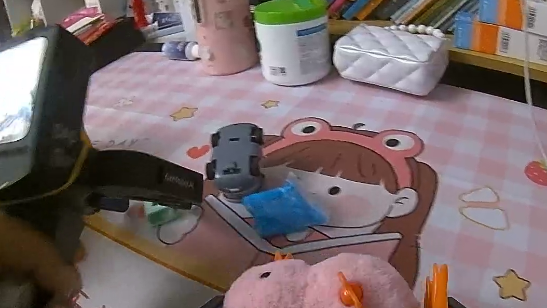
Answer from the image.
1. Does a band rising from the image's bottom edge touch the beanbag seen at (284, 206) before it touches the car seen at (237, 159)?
yes
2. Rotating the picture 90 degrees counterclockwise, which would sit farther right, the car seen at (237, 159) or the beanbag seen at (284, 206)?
the beanbag
